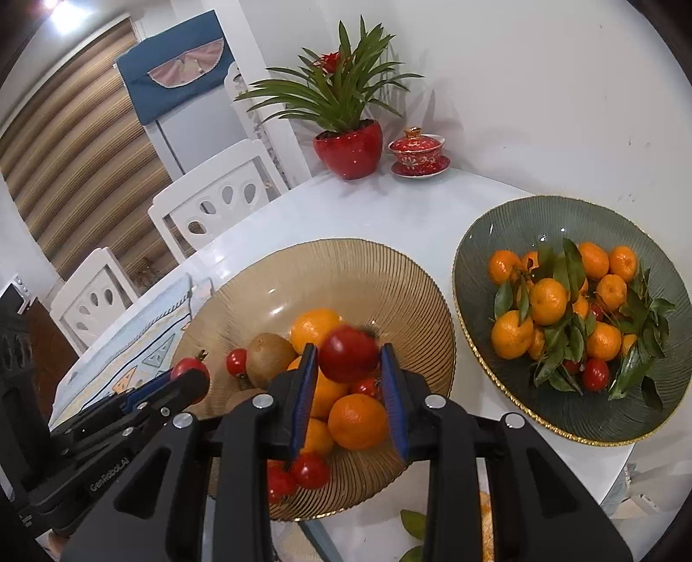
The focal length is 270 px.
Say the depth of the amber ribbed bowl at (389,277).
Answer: About 0.251 m.
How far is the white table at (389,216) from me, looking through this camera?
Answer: About 0.422 m.
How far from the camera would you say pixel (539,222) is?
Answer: About 0.235 m.
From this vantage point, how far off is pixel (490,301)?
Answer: About 0.224 m.
